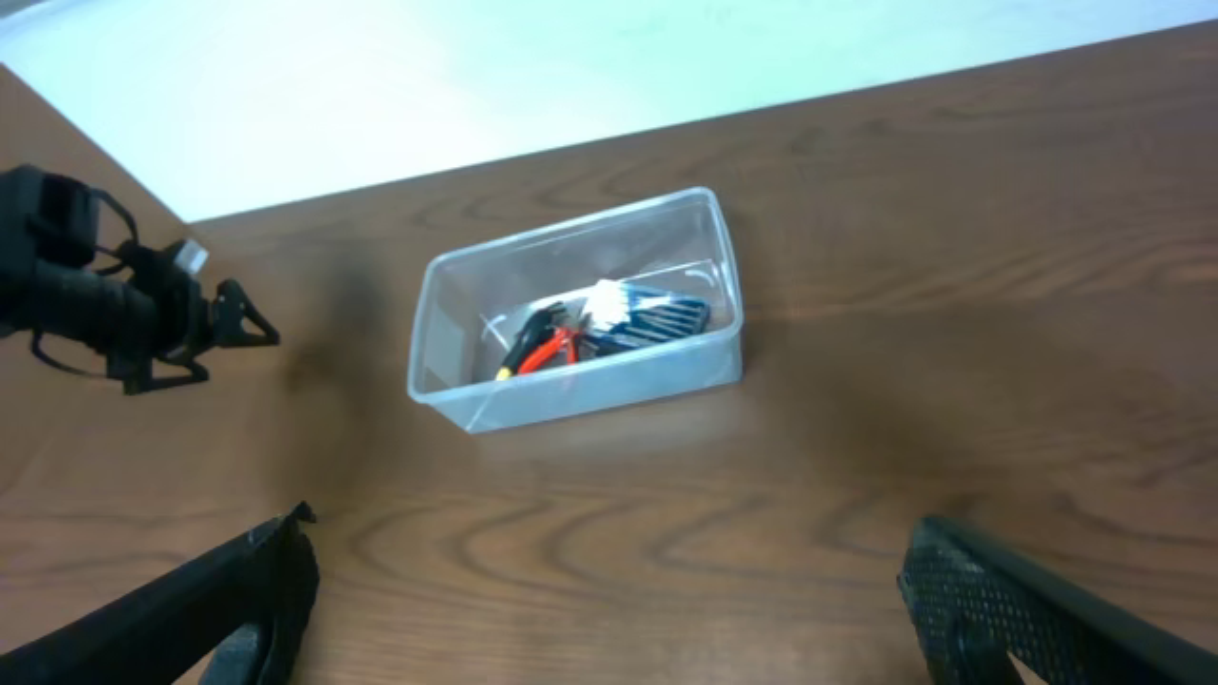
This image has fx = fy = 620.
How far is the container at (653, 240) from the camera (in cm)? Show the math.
Physical span ~ 19.7 cm
Edge pixels: (551, 227), (589, 410)
Span in the image = sqrt((589 - 551)**2 + (410 - 227)**2) = 187 px
Depth = focal length * physical span / span in the image = 620 * 19.7 / 187 = 65.3 cm
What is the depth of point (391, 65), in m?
0.80
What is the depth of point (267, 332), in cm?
61.9
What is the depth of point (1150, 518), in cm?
42.8
